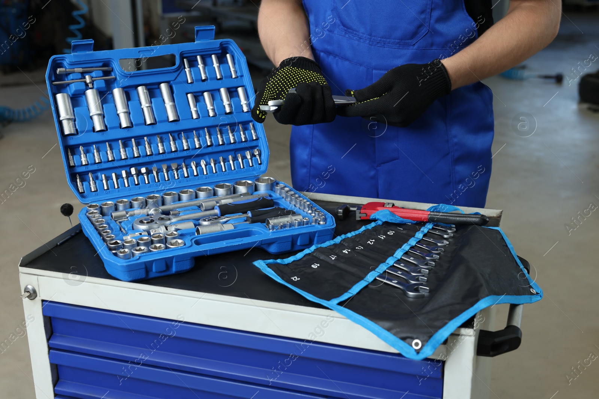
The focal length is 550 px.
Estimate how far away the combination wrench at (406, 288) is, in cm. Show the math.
Edge pixels: (375, 278), (429, 290)
Real size parallel to the image plane: about 7.2 cm
Size in pixels = sqrt((429 - 375)^2 + (290 - 278)^2) = 55 px
Depth = focal length * real size / size in pixels = 550 * 7.2 / 55 = 72.0 cm
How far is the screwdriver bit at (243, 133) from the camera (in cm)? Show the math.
Edge pixels: (240, 123), (244, 141)
Real size parallel to the image plane: about 3.8 cm
Size in pixels = sqrt((244 - 240)^2 + (141 - 123)^2) = 18 px
Depth = focal length * real size / size in pixels = 550 * 3.8 / 18 = 116.1 cm
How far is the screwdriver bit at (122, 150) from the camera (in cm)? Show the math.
Edge pixels: (120, 139), (123, 159)
Real size parallel to the image plane: about 3.8 cm
Size in pixels = sqrt((123 - 120)^2 + (159 - 139)^2) = 20 px
Depth = focal length * real size / size in pixels = 550 * 3.8 / 20 = 104.5 cm
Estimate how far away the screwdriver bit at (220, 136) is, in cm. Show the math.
Edge pixels: (216, 127), (222, 144)
Real size parallel to the image plane: about 3.8 cm
Size in pixels = sqrt((222 - 216)^2 + (144 - 127)^2) = 18 px
Depth = focal length * real size / size in pixels = 550 * 3.8 / 18 = 116.1 cm
